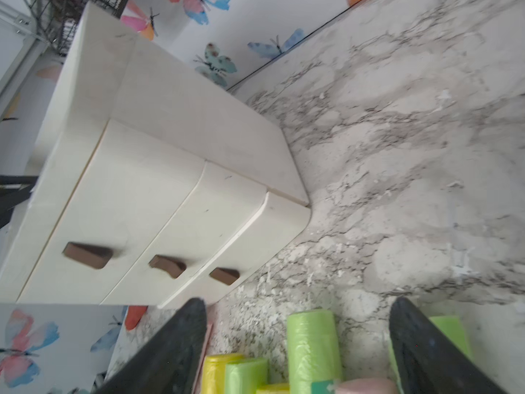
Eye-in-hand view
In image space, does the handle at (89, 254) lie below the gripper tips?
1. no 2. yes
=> 1. no
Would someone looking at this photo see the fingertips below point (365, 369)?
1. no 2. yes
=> 1. no
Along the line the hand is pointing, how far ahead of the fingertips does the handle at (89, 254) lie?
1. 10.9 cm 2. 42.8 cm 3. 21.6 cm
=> 1. 10.9 cm
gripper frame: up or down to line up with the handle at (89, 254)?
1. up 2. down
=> 2. down
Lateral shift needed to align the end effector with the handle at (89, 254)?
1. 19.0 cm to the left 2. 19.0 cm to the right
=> 1. 19.0 cm to the left
